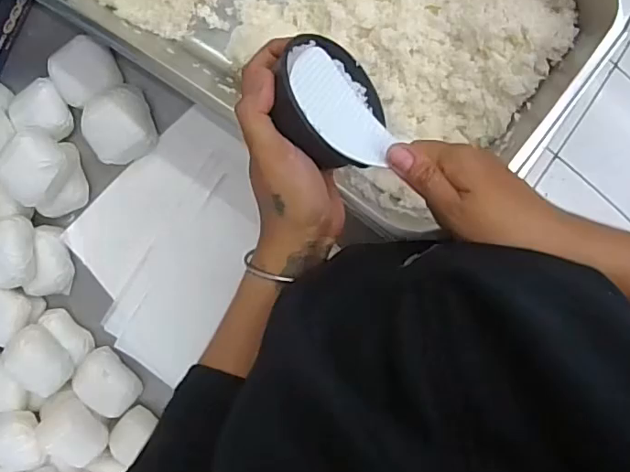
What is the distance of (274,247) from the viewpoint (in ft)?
1.164

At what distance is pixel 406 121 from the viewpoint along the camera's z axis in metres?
0.519

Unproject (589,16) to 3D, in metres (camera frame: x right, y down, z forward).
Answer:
(0.259, -0.215, 0.459)

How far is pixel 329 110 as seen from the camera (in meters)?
0.345

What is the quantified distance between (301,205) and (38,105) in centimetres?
41.7

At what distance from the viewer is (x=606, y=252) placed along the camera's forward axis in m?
0.304

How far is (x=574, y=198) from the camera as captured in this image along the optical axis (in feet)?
4.409

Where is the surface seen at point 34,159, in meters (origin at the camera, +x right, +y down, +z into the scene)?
(-0.288, -0.087, 0.531)

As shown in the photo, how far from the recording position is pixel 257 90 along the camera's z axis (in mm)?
329

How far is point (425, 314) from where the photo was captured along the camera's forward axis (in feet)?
0.889

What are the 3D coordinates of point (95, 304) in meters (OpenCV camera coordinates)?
(-0.263, 0.079, 0.637)

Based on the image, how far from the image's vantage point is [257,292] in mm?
362

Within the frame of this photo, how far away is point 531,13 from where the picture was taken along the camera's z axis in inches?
18.03
